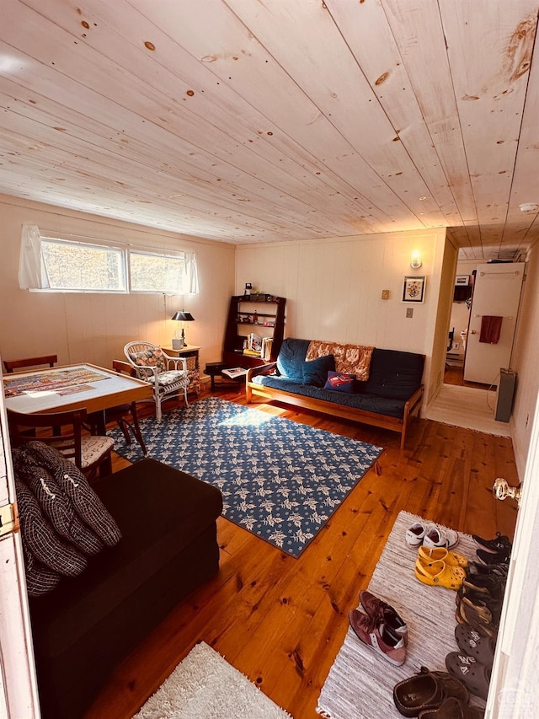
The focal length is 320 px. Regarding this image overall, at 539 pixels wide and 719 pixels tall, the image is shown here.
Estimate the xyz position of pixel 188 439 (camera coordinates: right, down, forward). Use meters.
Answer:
(-0.86, 0.84, 3.41)

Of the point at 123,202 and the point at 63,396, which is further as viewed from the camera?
the point at 123,202

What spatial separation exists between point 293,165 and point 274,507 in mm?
2339

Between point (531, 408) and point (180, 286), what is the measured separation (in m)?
4.53

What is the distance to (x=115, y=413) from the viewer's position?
3004 mm

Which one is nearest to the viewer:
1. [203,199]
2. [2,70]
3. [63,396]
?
[2,70]

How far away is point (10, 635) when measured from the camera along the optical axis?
65cm

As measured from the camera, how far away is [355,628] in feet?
4.98

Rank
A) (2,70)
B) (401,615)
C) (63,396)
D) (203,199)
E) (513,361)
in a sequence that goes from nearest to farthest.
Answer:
(2,70)
(401,615)
(63,396)
(203,199)
(513,361)

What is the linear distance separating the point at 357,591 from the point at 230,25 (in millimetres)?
2483

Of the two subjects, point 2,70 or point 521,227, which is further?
point 521,227

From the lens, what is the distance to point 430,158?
6.08ft

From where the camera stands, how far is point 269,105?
1405 millimetres

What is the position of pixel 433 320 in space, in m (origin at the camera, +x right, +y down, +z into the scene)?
(2.01, -0.48, 3.98)

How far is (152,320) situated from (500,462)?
14.7 feet

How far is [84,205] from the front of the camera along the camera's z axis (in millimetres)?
3354

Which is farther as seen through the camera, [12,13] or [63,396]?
[63,396]

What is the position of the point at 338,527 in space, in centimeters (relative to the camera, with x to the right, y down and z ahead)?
(48, 116, 223)

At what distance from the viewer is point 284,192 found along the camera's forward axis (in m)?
2.59

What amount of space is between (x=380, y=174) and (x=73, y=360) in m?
3.67

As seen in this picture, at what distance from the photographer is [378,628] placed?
1.50m

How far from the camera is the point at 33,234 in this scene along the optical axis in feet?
10.8

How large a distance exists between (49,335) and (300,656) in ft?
12.1
